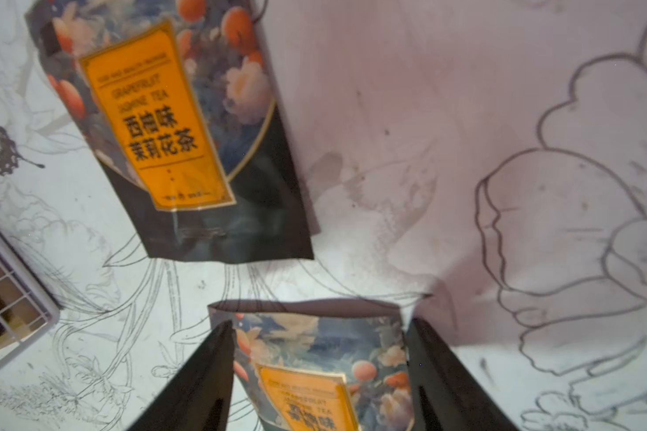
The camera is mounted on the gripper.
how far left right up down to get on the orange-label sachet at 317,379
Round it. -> left: 0in and down: 1in
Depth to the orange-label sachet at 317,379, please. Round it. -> 4in
